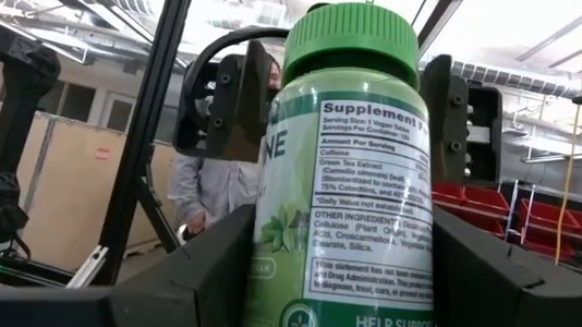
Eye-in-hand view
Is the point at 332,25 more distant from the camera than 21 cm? No.
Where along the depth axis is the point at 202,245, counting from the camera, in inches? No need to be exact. Roughly 3 in from the viewpoint.
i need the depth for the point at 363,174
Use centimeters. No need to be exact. Around 8 cm.
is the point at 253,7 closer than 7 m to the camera Yes.
